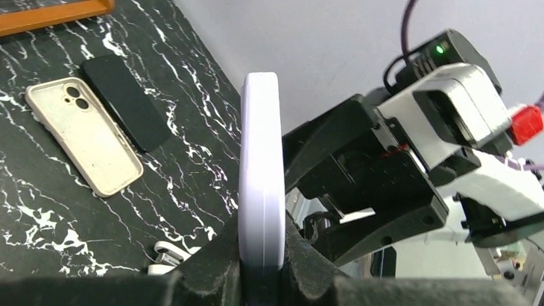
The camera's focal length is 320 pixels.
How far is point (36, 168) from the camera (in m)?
0.345
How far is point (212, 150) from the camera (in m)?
0.594
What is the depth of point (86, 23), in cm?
46.5
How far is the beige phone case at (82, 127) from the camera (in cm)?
38.0
